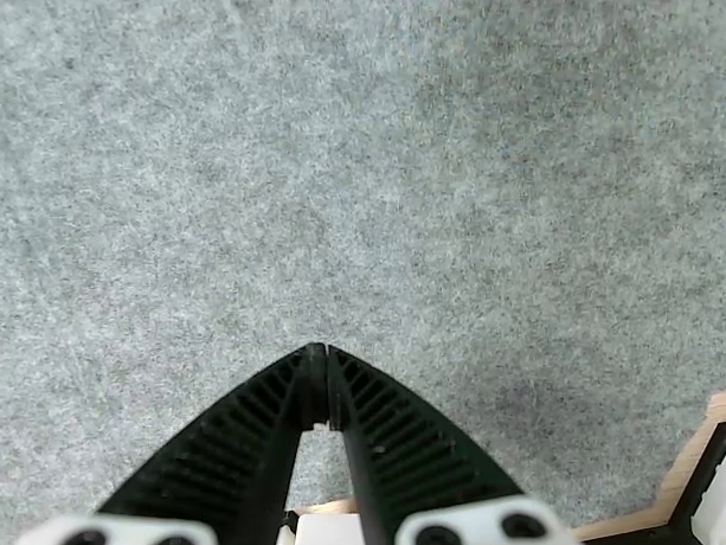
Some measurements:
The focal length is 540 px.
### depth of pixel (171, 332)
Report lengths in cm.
24.2cm

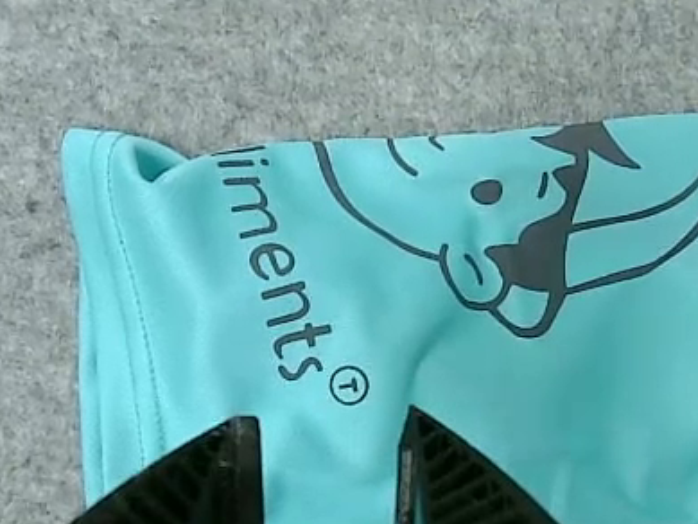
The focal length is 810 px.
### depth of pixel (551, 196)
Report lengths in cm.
26.1cm

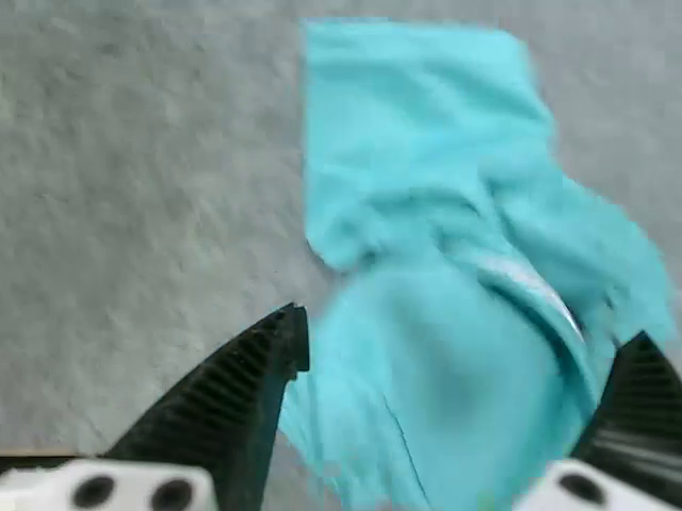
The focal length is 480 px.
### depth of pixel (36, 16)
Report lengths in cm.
19.6cm

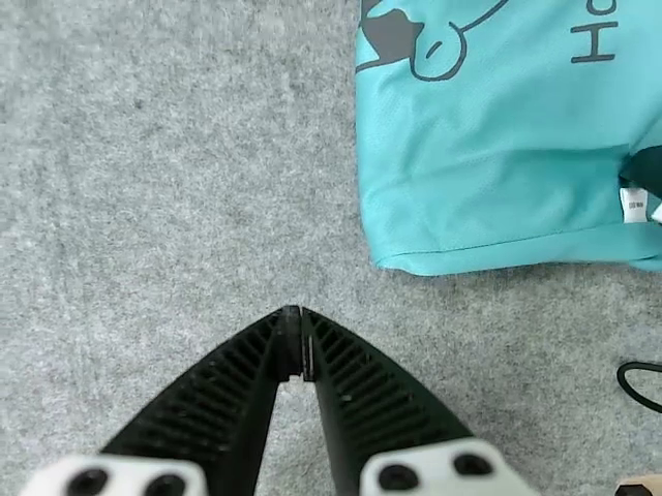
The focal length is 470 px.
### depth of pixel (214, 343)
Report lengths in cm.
23.9cm

